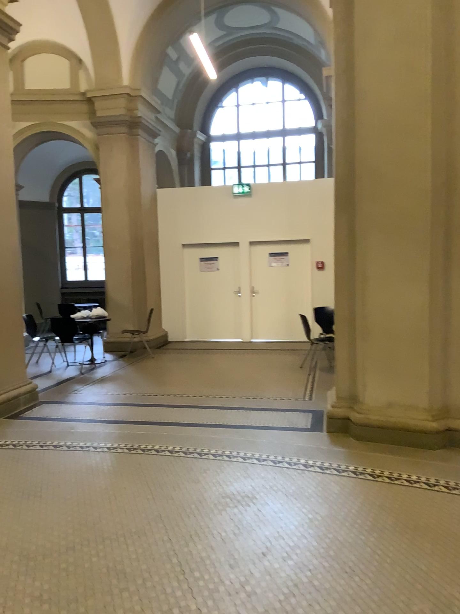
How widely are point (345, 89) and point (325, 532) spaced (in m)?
3.43

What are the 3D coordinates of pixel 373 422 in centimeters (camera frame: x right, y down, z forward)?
(120, 98, 432)

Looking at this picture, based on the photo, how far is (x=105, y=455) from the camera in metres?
4.14

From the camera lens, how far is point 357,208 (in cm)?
441

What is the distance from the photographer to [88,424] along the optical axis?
15.9 ft

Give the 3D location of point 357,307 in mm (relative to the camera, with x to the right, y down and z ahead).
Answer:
(1116, 16, 4535)

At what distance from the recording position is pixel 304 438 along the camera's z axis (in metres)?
4.41

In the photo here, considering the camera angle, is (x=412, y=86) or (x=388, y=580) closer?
(x=388, y=580)

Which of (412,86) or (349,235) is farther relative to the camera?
(349,235)

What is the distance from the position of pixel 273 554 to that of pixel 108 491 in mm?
1326

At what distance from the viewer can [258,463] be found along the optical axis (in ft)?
12.8

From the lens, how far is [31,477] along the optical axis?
3.76 meters

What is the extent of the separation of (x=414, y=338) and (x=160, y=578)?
270 cm

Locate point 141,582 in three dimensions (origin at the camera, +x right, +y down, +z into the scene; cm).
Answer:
(-43, 134, 247)

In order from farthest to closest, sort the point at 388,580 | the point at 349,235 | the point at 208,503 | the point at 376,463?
the point at 349,235 > the point at 376,463 > the point at 208,503 > the point at 388,580

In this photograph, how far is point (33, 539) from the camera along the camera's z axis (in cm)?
288

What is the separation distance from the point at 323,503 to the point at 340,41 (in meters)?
3.62

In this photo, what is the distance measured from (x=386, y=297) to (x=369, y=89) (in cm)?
171

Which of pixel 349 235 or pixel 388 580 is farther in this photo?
pixel 349 235

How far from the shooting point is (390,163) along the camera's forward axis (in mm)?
4145

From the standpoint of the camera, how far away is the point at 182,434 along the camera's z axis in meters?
4.57

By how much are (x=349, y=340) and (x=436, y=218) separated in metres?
1.28

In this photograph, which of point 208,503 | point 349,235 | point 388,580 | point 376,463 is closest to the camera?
point 388,580
